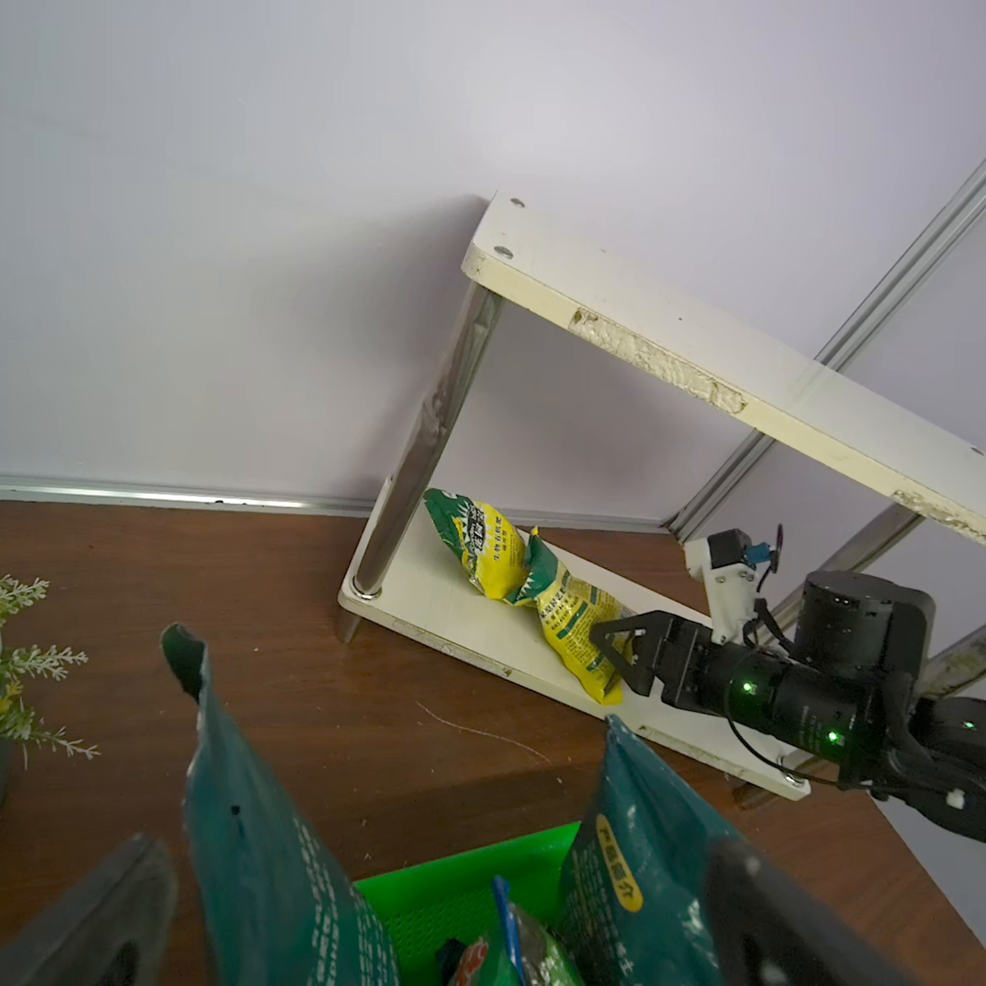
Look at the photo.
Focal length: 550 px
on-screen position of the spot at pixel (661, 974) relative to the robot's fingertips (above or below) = below
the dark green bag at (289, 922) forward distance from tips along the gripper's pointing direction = 2.7 cm
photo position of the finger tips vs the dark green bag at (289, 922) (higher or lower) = higher
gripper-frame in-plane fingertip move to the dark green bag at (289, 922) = left by 3.8 cm, then down by 6.8 cm
